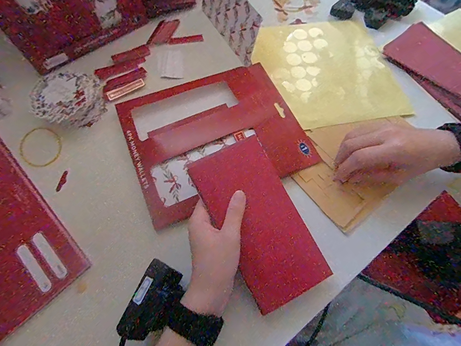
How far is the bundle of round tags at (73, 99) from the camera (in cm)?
35.8
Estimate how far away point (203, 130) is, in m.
0.35
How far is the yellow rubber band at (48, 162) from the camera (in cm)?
35.1
